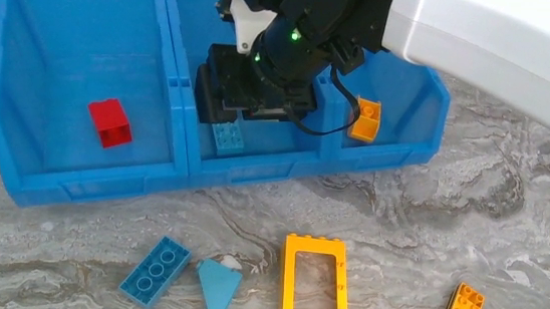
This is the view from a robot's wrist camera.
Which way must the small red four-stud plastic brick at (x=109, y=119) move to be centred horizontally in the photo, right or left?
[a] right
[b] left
a
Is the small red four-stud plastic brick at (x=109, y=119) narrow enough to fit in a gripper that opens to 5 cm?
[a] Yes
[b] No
a
